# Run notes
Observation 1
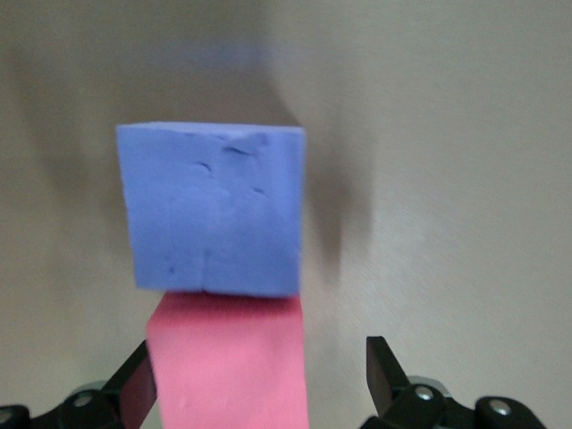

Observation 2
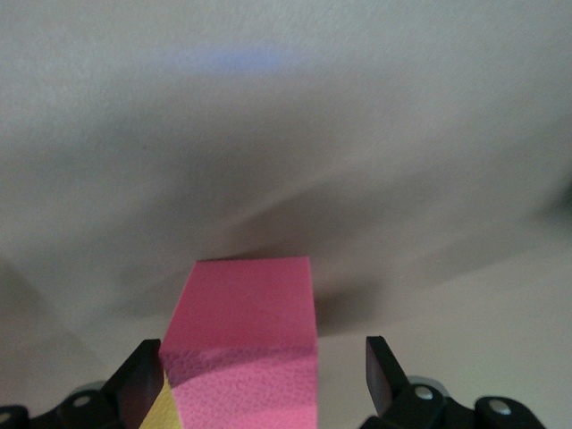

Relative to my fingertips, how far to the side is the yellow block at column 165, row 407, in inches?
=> Left by 2.2 inches.
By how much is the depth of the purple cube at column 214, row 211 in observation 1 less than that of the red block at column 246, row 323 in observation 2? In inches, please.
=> 0.9 inches.
